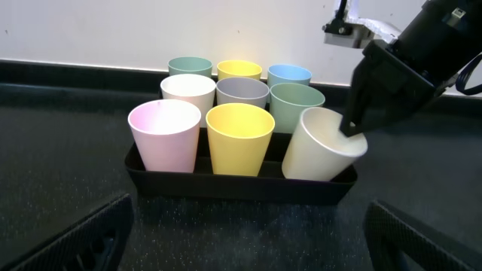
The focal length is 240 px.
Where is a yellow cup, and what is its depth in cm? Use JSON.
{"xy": [239, 139], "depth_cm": 25.3}
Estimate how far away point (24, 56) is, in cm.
52.9
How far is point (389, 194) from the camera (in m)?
0.32
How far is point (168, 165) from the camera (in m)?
0.27
